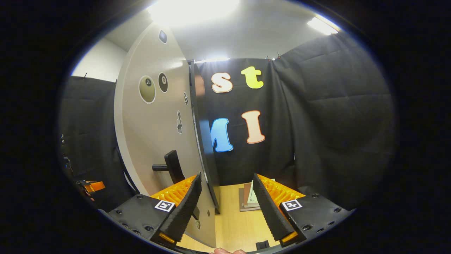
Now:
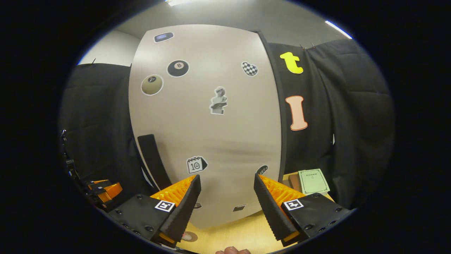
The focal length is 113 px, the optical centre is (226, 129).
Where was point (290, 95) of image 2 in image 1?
[246, 110]
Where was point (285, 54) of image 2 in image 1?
[247, 69]
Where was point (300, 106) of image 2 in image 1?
[257, 120]
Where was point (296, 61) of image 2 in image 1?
[257, 75]
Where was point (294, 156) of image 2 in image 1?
[253, 168]
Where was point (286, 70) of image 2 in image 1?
[245, 86]
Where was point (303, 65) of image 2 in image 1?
[265, 78]
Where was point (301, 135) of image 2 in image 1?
[259, 148]
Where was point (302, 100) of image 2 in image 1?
[259, 114]
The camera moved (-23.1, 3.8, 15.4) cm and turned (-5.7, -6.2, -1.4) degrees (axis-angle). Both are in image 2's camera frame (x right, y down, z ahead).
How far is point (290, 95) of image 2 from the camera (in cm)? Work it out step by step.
Same point in image 1: (246, 110)
Lens distortion: too large to triangulate
Depth by eye ≈ 75.9 cm
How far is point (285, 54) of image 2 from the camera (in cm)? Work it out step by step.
Same point in image 1: (247, 69)
Lens distortion: too large to triangulate
Depth by eye ≈ 72.4 cm
